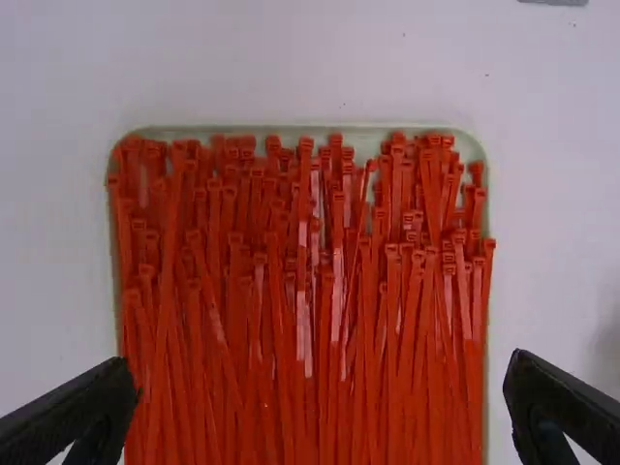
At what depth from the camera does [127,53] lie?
0.24 metres

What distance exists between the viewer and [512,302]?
0.978 feet

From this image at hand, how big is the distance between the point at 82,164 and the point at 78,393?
0.21 meters

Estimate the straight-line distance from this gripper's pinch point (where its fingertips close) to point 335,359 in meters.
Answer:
0.18

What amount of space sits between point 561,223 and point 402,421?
20.0 cm

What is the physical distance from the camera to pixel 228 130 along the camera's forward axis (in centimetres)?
25.0

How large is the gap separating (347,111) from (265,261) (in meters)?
0.12

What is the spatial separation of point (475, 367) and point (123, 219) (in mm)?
268

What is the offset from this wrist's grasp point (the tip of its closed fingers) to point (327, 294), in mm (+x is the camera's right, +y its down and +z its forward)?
(6, 5, 161)

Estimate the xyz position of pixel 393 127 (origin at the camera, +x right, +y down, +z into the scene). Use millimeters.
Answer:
(53, -77, 267)

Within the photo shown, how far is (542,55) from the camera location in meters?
0.29

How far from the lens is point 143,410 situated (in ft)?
0.81

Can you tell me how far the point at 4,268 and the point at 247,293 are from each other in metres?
0.15

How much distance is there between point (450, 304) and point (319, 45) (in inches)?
8.22

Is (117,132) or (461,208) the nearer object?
(117,132)

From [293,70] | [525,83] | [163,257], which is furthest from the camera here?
[525,83]

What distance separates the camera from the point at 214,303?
0.25 m

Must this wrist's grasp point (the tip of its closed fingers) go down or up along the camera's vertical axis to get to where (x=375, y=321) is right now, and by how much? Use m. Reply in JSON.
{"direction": "down", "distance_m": 0.026}

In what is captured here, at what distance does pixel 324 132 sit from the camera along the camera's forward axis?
0.26 metres

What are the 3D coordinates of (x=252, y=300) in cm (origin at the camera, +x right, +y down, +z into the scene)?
(-4.4, 4.3, 25.2)

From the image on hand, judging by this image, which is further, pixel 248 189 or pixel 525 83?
pixel 525 83

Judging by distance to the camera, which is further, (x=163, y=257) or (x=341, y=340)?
(x=341, y=340)

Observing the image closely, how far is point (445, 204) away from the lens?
0.899 feet

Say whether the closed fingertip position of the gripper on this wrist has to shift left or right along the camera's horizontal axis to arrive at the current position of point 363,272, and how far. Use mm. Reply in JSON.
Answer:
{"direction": "right", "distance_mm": 31}

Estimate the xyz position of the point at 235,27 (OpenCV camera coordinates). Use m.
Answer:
(-0.056, -0.142, 0.255)

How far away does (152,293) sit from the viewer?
24.1 centimetres

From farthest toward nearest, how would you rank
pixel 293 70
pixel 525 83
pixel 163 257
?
pixel 525 83 > pixel 293 70 > pixel 163 257
